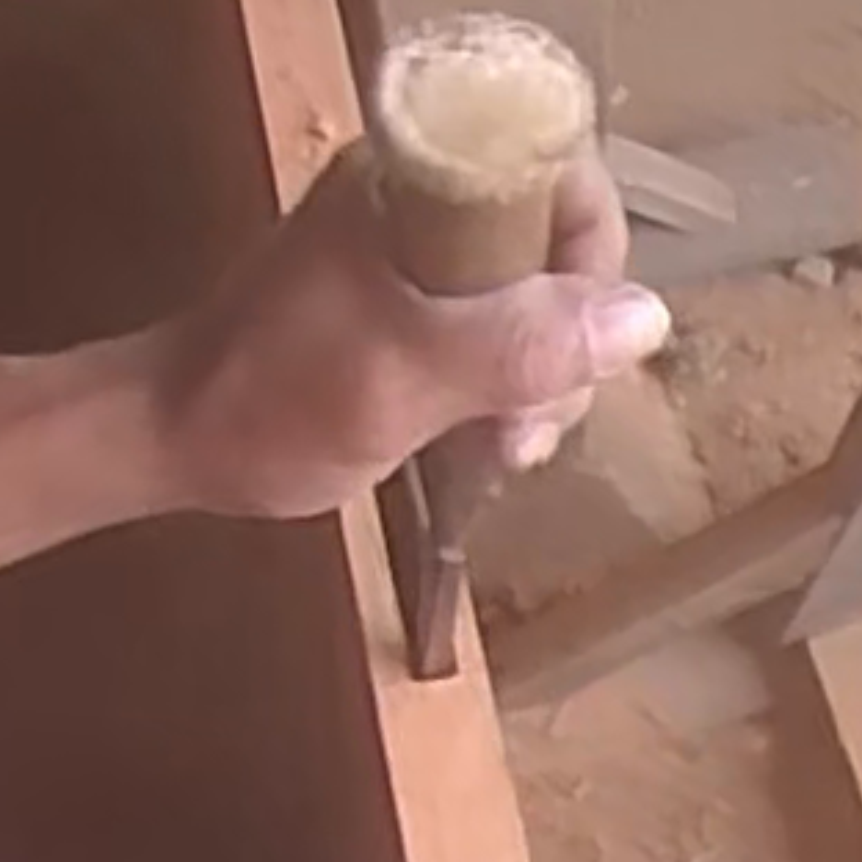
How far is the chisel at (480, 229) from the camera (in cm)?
51.0
